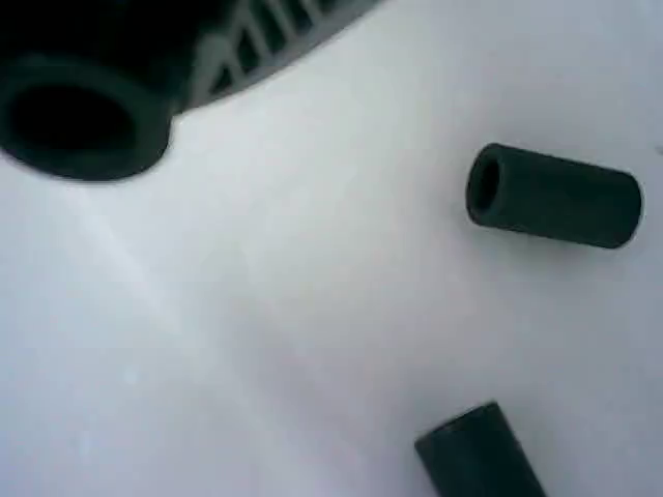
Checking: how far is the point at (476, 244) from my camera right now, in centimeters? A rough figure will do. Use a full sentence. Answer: From the lens, the point at (476, 244) is about 12 centimeters away.
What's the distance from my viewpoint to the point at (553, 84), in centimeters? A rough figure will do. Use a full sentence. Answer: The depth of the point at (553, 84) is 14 centimeters.
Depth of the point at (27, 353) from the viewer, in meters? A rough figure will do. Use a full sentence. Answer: The point at (27, 353) lies at roughly 0.09 meters from the camera.
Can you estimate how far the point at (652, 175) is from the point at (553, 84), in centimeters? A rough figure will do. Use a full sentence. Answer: distance from the point at (553, 84) to the point at (652, 175) is roughly 4 centimeters
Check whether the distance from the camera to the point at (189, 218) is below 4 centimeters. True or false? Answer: False.
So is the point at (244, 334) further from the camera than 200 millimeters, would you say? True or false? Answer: False.
